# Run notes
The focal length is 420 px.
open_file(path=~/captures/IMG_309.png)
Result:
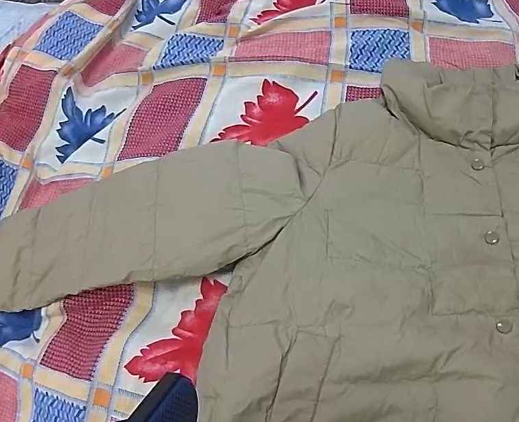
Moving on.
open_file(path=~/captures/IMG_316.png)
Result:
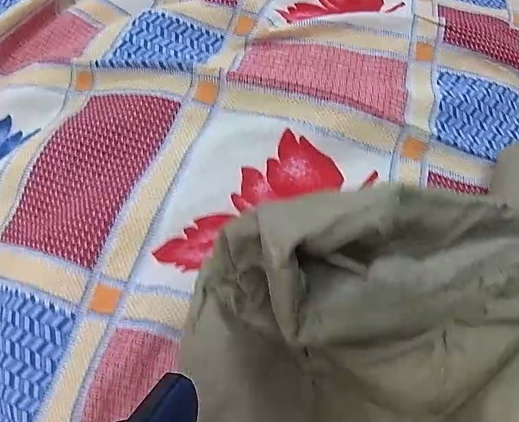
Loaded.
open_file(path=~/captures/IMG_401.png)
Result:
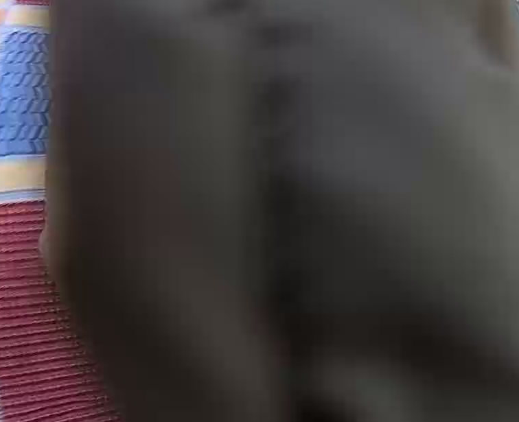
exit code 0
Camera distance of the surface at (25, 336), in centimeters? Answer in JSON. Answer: {"estimate_cm": 22.6}
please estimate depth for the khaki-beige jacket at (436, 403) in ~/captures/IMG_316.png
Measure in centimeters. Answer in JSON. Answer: {"estimate_cm": 17.7}
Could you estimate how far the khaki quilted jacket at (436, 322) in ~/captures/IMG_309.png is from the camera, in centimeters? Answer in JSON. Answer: {"estimate_cm": 34.8}
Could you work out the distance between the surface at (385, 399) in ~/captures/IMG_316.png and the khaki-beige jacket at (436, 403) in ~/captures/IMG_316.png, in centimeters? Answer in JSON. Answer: {"estimate_cm": 2.5}
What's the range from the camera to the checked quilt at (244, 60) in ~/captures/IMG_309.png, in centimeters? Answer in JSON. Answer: {"estimate_cm": 60.8}
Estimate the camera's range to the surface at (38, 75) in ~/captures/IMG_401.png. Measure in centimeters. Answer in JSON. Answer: {"estimate_cm": 26.4}
